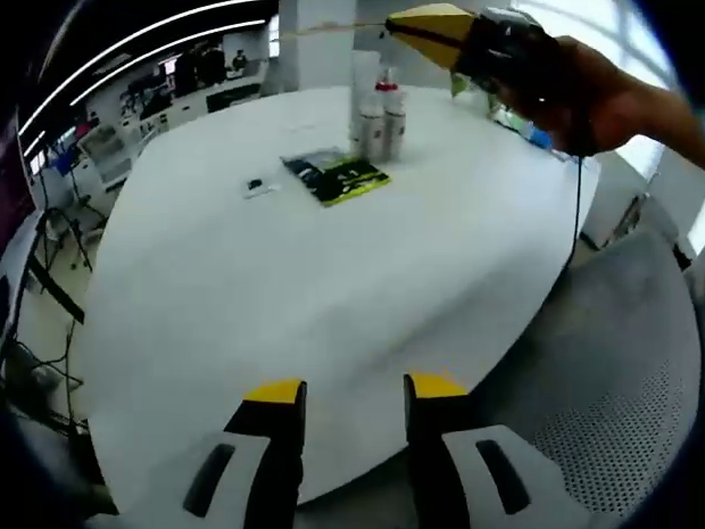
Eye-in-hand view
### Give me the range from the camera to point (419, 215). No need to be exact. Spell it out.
twenty-nine centimetres

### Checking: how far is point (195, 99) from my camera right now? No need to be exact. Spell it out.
one hundred forty-three centimetres

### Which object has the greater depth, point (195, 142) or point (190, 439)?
point (195, 142)

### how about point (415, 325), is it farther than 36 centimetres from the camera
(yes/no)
no

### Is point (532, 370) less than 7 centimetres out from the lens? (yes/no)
no

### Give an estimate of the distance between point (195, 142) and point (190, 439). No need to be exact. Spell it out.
sixty-eight centimetres

